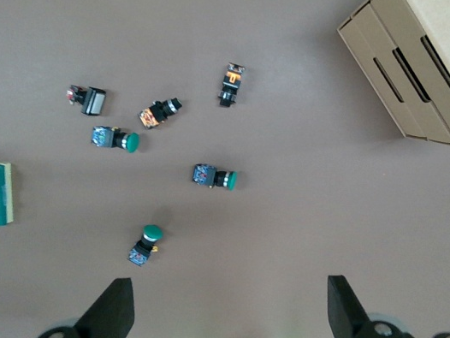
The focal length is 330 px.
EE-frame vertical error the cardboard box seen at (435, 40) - up 7 inches
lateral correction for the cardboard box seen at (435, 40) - right
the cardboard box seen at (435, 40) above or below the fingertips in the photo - above
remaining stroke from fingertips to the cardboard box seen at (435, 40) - 9 inches
